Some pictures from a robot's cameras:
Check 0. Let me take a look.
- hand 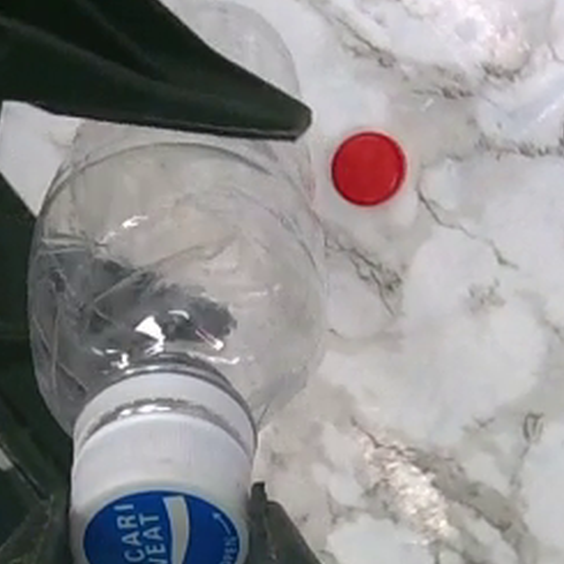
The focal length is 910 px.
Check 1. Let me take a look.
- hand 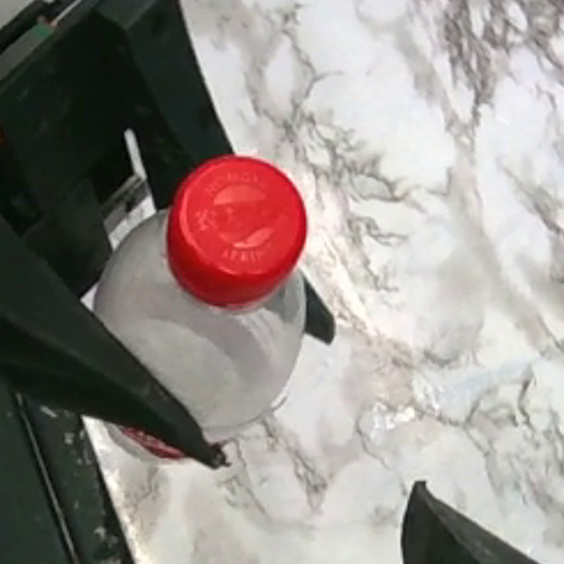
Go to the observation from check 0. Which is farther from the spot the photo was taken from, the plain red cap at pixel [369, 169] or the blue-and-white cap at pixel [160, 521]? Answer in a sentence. That's the plain red cap.
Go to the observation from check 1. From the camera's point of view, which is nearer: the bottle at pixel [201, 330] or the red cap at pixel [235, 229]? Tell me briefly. The red cap, it seems.
